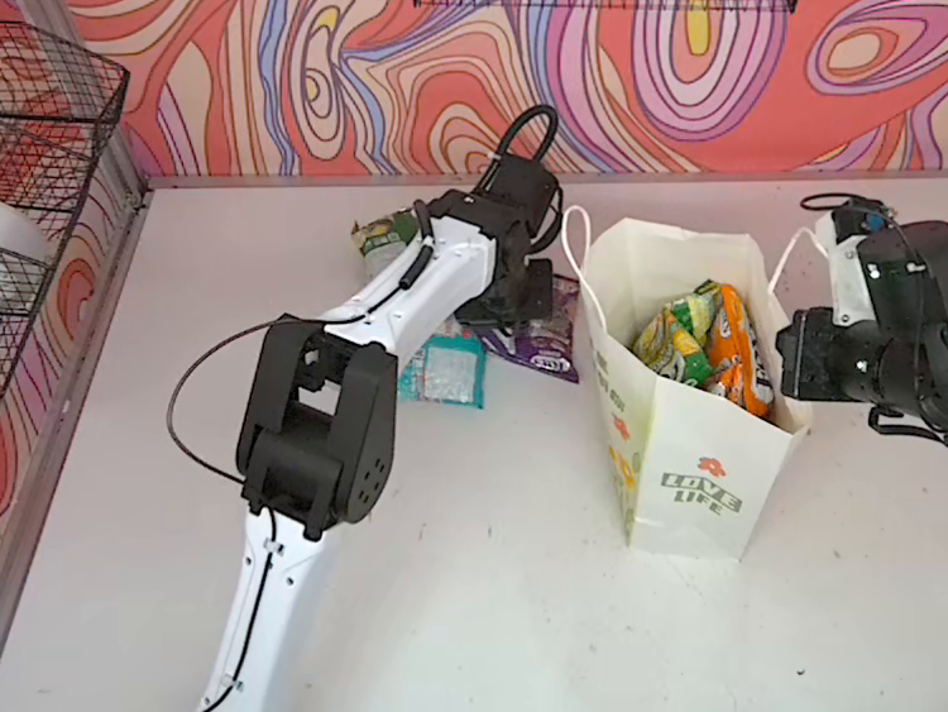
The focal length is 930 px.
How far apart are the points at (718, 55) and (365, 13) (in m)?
0.431
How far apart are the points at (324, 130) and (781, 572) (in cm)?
77.1
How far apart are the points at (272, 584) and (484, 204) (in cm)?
34.5
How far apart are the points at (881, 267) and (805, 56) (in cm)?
65.2
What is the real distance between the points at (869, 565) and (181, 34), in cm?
96.0
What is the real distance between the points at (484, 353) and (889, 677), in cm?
50.4
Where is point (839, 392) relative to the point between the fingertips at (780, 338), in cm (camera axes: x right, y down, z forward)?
1.7, 3.2, -9.8
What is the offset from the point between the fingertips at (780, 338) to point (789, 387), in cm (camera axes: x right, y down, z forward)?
-2.0, 2.8, -10.2
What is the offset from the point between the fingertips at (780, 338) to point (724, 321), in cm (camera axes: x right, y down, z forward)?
-2.4, -0.8, 10.7
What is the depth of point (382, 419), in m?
0.628
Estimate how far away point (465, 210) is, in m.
0.786
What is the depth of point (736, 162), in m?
1.271
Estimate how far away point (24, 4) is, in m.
1.026
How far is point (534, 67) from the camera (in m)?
1.160
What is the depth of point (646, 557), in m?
0.906
